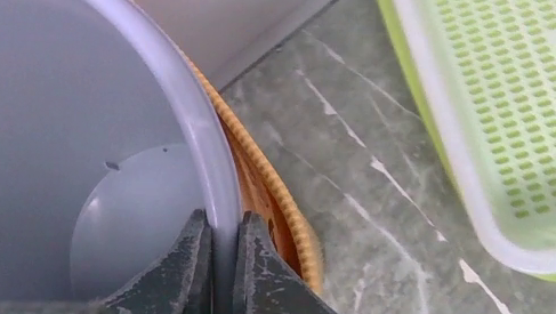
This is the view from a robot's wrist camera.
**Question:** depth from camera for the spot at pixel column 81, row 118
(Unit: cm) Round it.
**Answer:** 21 centimeters

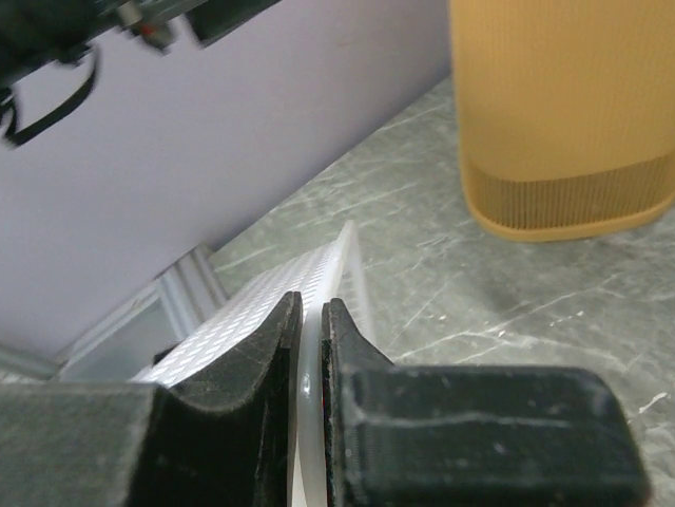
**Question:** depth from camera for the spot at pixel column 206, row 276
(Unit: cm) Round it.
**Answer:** 69 centimeters

